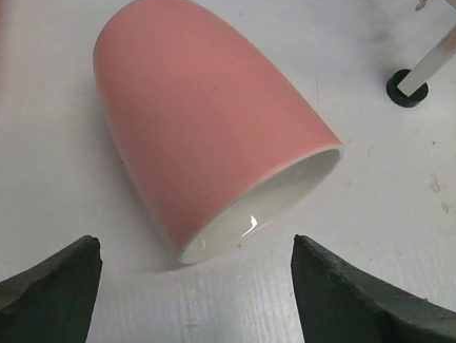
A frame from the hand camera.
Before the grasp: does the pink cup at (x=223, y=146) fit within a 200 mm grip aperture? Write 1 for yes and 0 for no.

1

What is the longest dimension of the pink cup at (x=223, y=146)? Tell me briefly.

Estimated 125 mm.

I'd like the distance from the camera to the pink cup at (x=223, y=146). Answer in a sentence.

The pink cup at (x=223, y=146) sits about 140 mm away.

